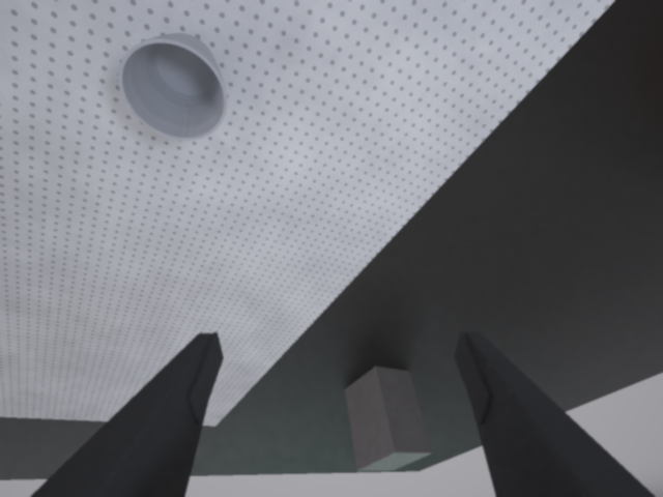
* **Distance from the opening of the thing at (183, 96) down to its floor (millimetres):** 43
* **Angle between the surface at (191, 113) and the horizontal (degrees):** 77
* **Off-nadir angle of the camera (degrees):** 47
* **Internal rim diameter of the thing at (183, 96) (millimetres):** 56
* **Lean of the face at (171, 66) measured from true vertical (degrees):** 90
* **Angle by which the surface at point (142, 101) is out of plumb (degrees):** 11
